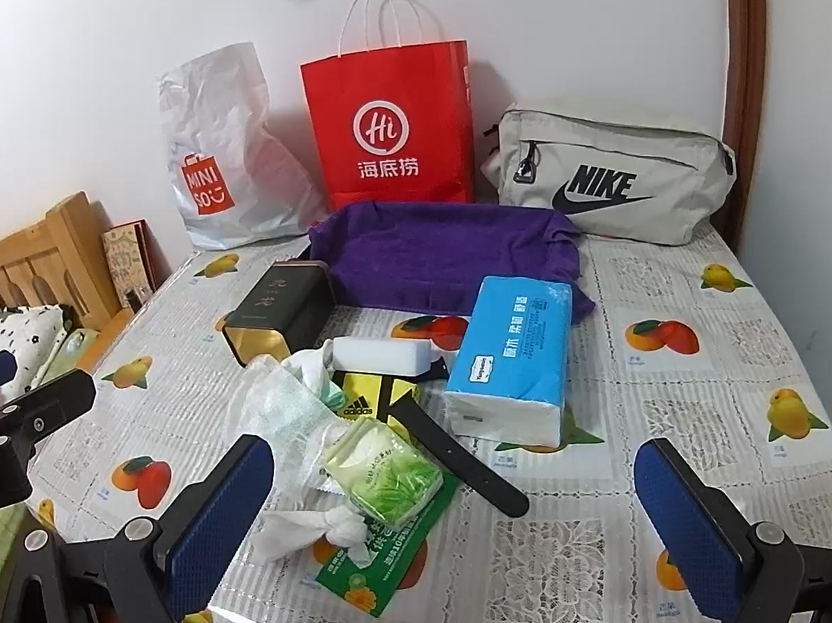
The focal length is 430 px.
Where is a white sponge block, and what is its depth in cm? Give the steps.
Position in the image: (393, 357)
Endpoints: (332, 354), (431, 358)
Span in the image = √((431 − 332)² + (358 − 354)²) = 99 px
Real span ≈ 9.0 cm
Distance = focal length × real span ÷ span in the image = 430 × 9.0 ÷ 99 = 39.1 cm
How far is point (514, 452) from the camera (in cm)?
32.6
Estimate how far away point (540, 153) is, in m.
0.569
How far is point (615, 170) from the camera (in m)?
0.534
